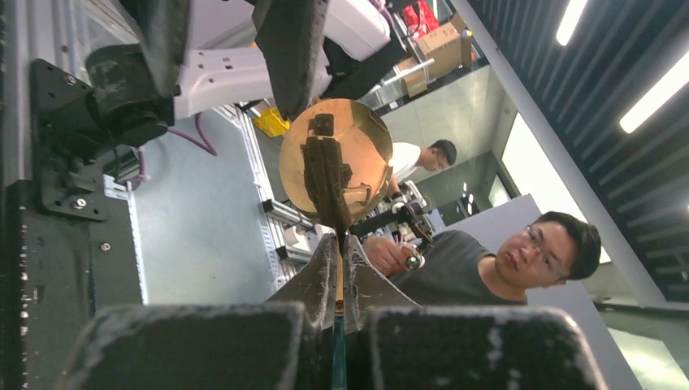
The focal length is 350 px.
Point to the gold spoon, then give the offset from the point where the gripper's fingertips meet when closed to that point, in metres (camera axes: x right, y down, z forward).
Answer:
(335, 158), offset (-0.002, -0.031, -0.028)

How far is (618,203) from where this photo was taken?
3739 mm

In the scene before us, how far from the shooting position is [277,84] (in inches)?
5.57

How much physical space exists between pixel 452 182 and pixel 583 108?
1934 millimetres

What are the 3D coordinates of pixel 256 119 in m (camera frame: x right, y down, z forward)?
(-0.267, -0.227, 1.033)

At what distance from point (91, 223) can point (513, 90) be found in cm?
490.5

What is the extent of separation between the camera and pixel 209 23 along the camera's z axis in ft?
2.01

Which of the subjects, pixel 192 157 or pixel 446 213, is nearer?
pixel 192 157

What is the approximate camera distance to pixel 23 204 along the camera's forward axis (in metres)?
0.33

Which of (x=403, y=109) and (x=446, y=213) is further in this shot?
(x=446, y=213)

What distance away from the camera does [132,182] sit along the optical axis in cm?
47.0

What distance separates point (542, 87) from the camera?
13.874 feet

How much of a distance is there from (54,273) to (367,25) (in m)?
0.40

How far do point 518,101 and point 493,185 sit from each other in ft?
4.19

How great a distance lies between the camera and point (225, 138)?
0.80 meters

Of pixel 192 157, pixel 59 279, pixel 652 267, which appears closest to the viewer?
pixel 59 279

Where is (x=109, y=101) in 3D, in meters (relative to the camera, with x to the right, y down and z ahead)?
(-0.233, -0.094, 0.340)

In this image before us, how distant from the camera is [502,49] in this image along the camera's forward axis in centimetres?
469.7
